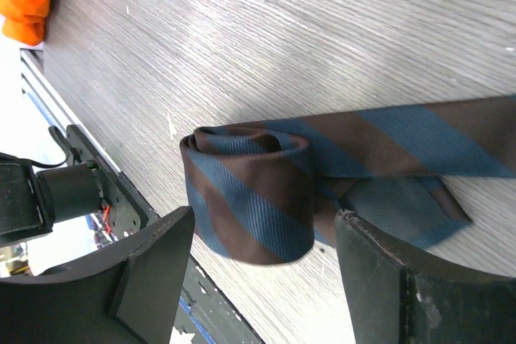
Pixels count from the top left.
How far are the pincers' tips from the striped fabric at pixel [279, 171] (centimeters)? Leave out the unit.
2.2
